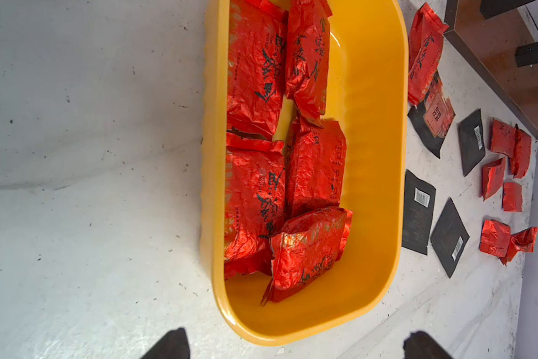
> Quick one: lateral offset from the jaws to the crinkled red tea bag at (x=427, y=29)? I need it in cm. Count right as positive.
14.0
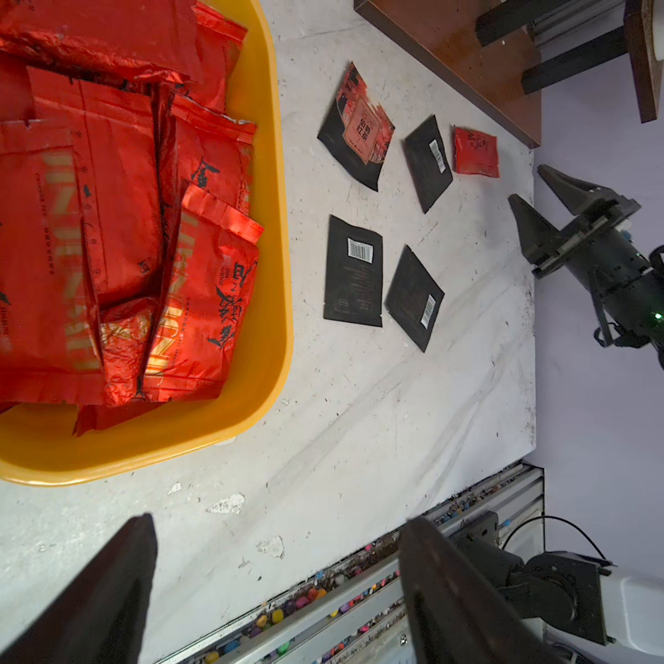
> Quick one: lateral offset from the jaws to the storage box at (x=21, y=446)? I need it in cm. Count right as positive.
-10.9
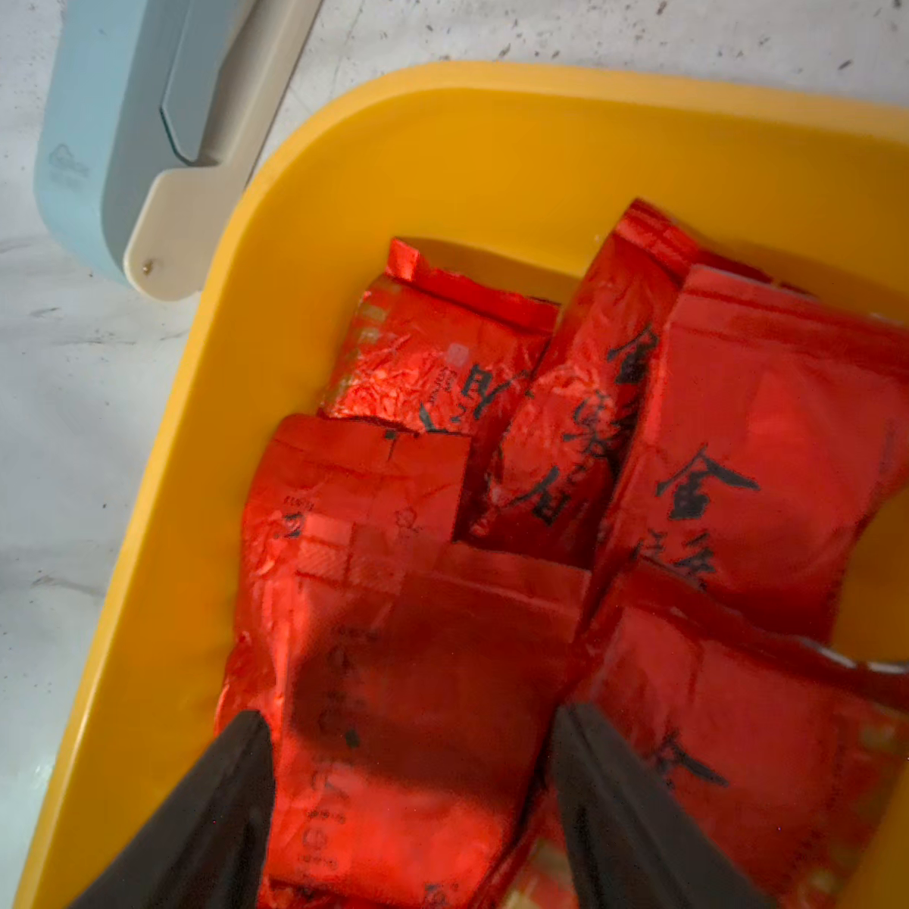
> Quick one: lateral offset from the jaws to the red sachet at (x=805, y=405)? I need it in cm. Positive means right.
7.2
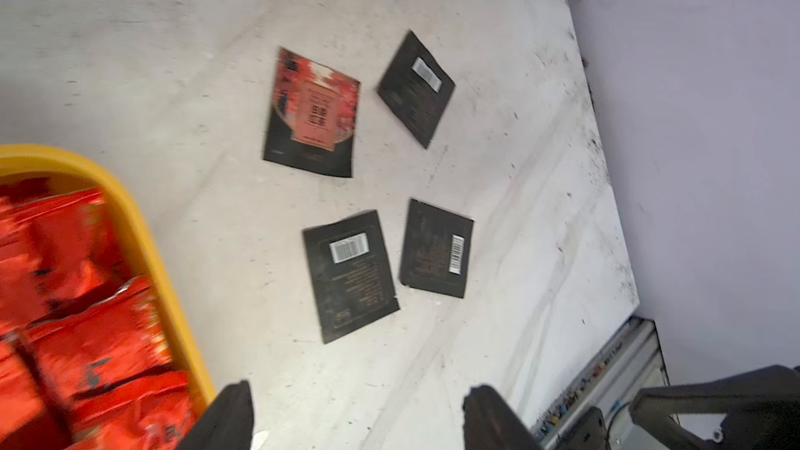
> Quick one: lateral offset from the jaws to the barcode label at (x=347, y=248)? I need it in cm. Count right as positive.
-1.4
